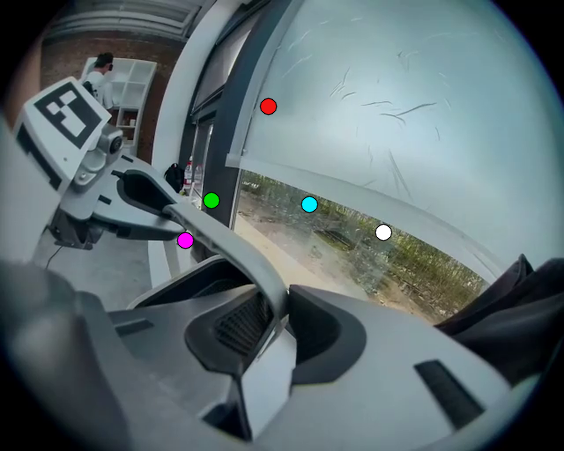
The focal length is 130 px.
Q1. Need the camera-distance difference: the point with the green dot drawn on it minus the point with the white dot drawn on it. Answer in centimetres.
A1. It's 26.3 cm deeper.

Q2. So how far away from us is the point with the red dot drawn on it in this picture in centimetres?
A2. Somewhere near 36.7 cm.

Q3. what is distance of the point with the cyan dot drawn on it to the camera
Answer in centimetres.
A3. It's about 33.6 cm away.

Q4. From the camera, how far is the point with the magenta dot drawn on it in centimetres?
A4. Around 50.7 cm.

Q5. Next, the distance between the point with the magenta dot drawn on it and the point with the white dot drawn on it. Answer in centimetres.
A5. Roughly 68.3 cm in a straight line.

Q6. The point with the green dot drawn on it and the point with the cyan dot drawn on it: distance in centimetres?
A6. 38.5 cm

